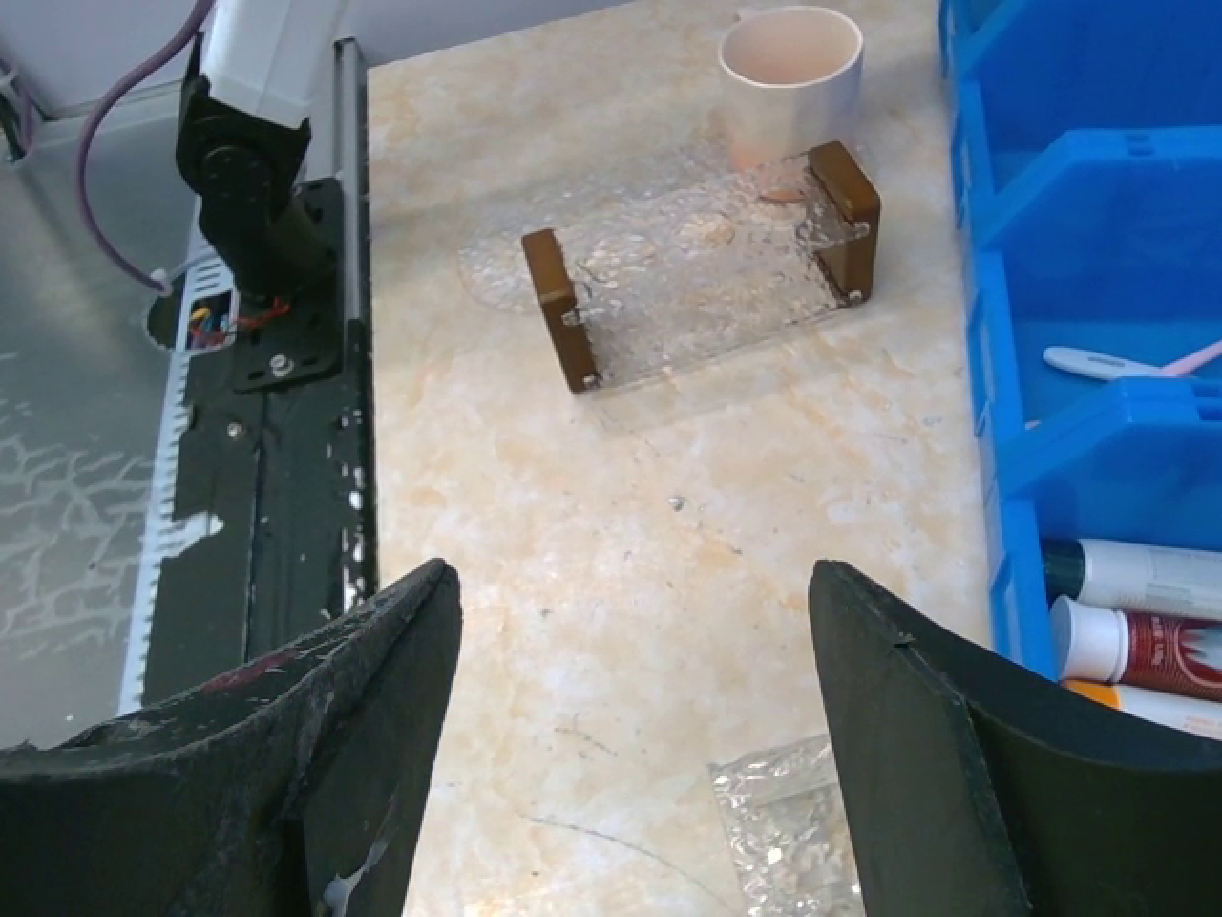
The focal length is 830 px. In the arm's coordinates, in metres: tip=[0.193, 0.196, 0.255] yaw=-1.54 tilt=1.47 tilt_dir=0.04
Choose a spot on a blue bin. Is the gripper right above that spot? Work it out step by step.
Blue bin: at (1192, 463)
Going straight down, the gripper lands at: (705, 837)
Gap right in the picture ≈ 0.200 m
Gap up in the picture ≈ 0.115 m
Picture right, in the arm's axes = (cos(yaw), sin(yaw)) = (cos(-1.54), sin(-1.54)) = (0.031, -1.000)
Picture up, in the arm's axes = (-sin(yaw), cos(yaw)) = (1.000, 0.031)
Move = gap right × picture right + gap up × picture up = 0.200 × (0.031, -1.000) + 0.115 × (1.000, 0.031) = (0.121, -0.196) m
New position = tip + move = (0.193, 0.196) + (0.121, -0.196) = (0.314, 0.000) m
Distance to move = √(0.121² + (-0.196)²) = 0.230 m
Lined up (within 0.02 m)? 0.230 ≥ 0.02, so no
